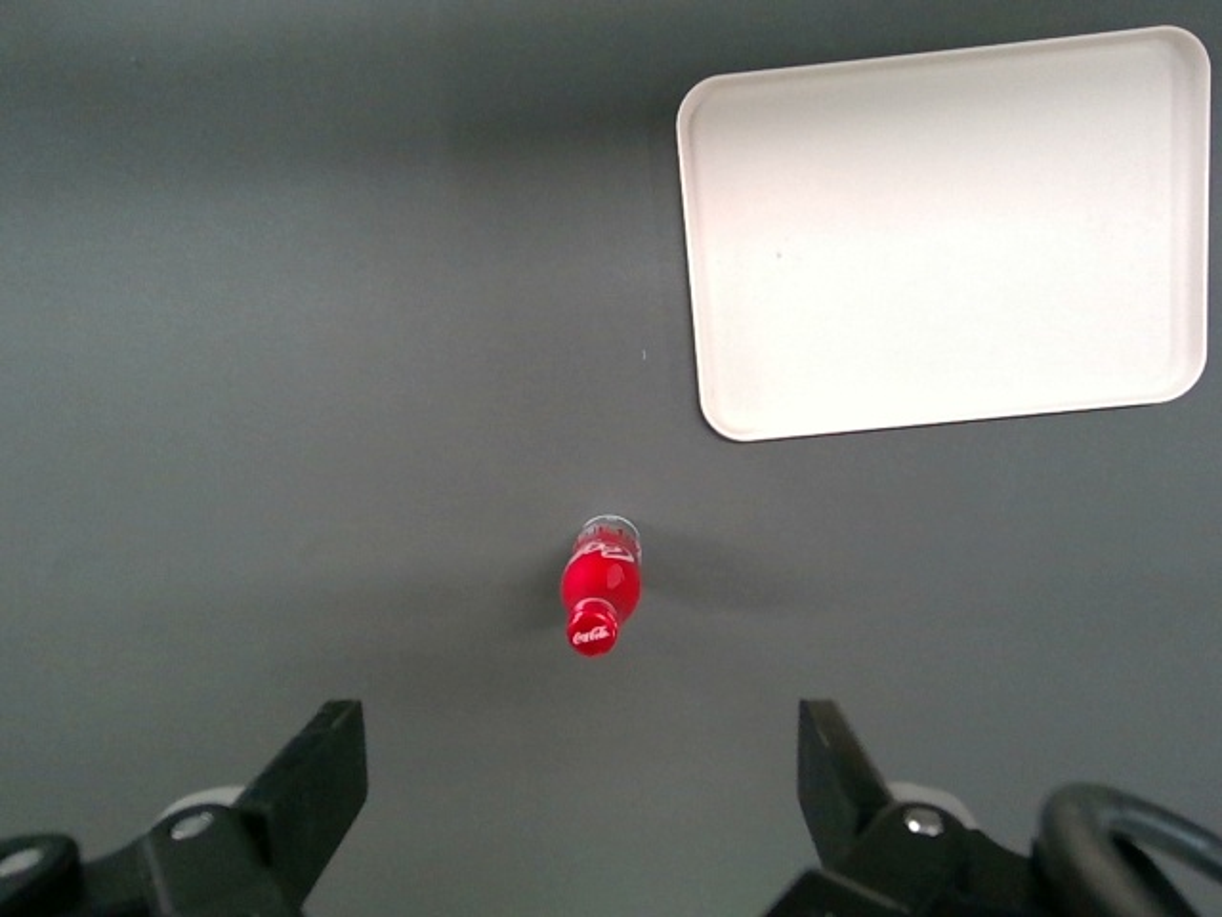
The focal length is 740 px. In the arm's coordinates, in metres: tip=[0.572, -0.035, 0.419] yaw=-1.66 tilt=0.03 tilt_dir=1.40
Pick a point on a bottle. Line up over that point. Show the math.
Bottle: at (600, 583)
Going straight down, the gripper lands at: (624, 458)
Error right in the image ≈ -0.013 m
Error up in the image ≈ -0.060 m
Image right, in the arm's axes = (cos(yaw), sin(yaw)) = (cos(-1.66), sin(-1.66)) = (-0.089, -0.996)
Image up, in the arm's axes = (-sin(yaw), cos(yaw)) = (0.996, -0.089)
Move = error right × image right + error up × image up = -0.013 × (-0.089, -0.996) + (-0.060) × (0.996, -0.089) = (-0.059, 0.018) m
Target = tip + move = (0.572, -0.035) + (-0.059, 0.018) = (0.513, -0.017) m
Length of the move = √((-0.059)² + 0.018²) = 0.062 m
Lined up already (within 0.02 m)? 0.062 ≥ 0.02, so no
